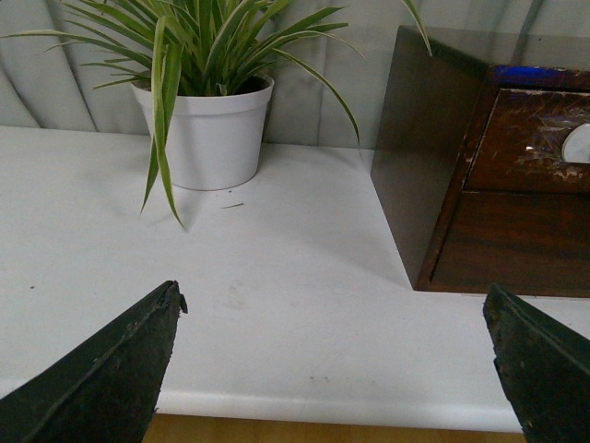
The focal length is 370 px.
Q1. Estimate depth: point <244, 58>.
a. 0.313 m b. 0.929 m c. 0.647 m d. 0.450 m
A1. d.

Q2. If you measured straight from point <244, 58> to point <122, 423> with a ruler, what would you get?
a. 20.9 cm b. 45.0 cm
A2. b.

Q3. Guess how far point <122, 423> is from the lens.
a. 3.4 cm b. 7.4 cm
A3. b.

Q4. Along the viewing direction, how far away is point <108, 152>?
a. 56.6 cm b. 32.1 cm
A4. a.

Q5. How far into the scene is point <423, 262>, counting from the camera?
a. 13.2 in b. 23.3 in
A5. a.

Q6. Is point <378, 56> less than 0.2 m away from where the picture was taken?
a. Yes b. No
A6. b.

